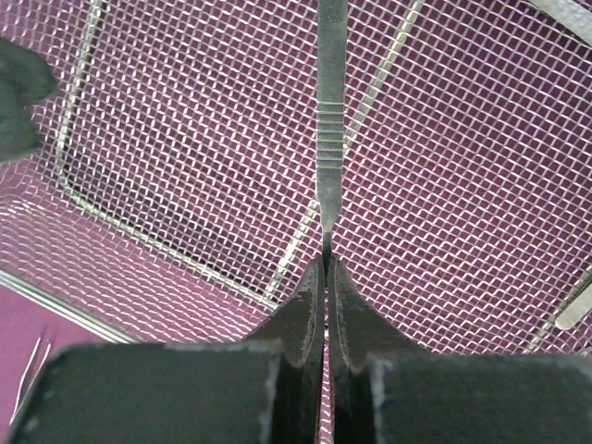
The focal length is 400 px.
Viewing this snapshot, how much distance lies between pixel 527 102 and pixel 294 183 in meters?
0.129

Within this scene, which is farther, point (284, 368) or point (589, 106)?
point (589, 106)

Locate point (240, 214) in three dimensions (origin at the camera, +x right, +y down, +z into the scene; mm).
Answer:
(-33, -5, 242)

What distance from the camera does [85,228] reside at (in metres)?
0.263

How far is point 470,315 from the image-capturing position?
0.225 m

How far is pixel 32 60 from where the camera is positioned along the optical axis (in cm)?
13.9

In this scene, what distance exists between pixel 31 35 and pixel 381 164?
0.208 meters

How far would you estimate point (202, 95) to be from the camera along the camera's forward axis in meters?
0.226

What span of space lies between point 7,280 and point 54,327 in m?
0.111

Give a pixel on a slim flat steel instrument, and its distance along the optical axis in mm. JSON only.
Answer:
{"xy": [329, 129], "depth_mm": 130}

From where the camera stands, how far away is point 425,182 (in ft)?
0.691

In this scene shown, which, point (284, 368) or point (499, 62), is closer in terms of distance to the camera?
point (284, 368)

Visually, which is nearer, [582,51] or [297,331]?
[297,331]

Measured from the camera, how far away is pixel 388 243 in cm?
22.5

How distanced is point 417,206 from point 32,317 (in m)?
0.279

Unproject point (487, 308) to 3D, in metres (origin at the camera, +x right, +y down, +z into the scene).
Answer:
(0.112, 0.050, 0.222)

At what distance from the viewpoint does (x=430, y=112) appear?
0.202 metres

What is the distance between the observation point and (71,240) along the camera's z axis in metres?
0.249
